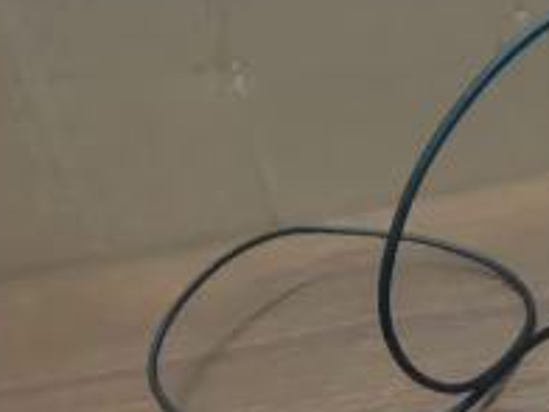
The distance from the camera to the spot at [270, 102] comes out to 0.627 m.
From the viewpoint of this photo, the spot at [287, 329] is 0.521 m away.
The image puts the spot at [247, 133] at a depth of 0.639 m.
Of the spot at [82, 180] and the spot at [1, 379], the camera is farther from the spot at [82, 180].
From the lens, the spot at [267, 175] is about 0.649 m away.
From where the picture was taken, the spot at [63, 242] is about 0.707 m away.
